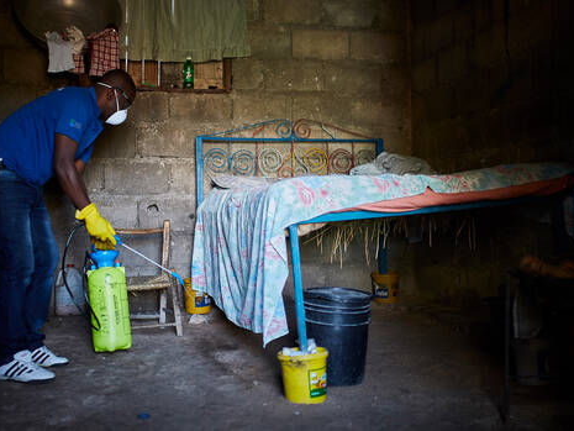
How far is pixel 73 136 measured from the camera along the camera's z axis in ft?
8.43

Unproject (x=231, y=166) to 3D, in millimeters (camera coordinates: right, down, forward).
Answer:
(-470, -417, 4147)

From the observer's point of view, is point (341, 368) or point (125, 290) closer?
point (341, 368)

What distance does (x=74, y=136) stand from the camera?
8.44 ft

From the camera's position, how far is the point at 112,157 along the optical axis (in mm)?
3928

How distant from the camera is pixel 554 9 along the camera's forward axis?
2.96 meters

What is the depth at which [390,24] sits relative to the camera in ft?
14.8

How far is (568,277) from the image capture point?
1.77m

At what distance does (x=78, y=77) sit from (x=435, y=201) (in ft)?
9.43

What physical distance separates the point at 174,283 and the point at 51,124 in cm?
160

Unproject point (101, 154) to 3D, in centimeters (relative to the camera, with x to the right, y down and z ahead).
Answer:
(-148, -48, 390)

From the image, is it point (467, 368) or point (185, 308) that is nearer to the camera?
point (467, 368)

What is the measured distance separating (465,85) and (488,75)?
0.84ft

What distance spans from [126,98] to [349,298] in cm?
175

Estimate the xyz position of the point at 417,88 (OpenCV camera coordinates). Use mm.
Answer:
(1180, -1148, 4457)

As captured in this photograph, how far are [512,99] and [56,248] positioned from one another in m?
3.03

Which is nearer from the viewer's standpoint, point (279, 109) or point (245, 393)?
point (245, 393)

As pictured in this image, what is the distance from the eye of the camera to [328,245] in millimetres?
4353

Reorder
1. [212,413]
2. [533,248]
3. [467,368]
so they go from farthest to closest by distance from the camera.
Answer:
[533,248]
[467,368]
[212,413]

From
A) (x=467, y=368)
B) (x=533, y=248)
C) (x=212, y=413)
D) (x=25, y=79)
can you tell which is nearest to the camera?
(x=212, y=413)

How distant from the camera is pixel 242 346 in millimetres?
3012

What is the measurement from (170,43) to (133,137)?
83cm

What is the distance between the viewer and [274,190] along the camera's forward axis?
2263 mm
